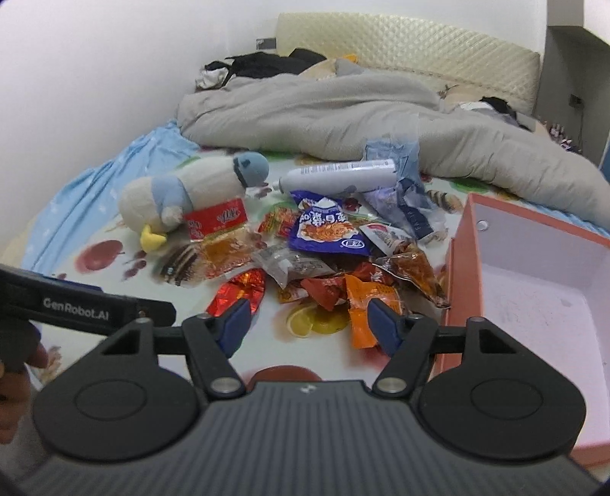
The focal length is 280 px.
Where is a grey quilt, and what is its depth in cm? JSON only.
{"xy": [329, 119], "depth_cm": 66.0}
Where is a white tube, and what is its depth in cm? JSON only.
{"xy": [327, 179], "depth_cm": 50.6}
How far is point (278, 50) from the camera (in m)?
1.649
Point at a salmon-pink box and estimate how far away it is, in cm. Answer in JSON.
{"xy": [524, 269], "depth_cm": 37.0}
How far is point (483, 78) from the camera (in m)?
1.321
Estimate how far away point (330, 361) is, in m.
0.286
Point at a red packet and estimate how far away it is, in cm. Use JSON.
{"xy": [225, 216], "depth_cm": 46.0}
